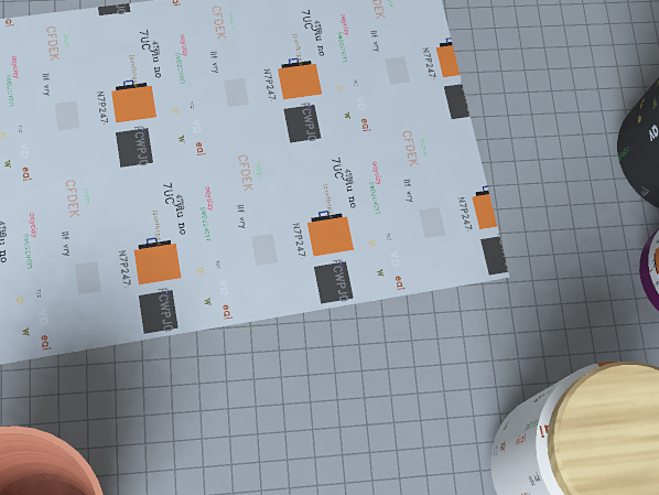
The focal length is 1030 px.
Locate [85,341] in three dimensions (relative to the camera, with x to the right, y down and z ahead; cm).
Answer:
(-13.5, 5.2, 57.3)

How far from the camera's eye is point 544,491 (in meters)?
0.47

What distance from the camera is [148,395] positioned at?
0.57 meters

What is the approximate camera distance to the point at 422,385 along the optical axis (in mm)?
580

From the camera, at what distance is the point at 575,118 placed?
0.64m

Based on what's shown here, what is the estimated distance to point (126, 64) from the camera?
0.62 meters

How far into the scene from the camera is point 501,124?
0.63 metres

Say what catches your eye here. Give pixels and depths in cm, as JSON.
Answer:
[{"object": "jar", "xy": [605, 455], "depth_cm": 45.4}]

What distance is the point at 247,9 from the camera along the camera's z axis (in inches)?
25.20

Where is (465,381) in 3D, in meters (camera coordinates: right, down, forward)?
(0.077, 0.076, 0.582)

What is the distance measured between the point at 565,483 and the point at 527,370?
0.457 ft

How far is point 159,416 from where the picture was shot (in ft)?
1.85
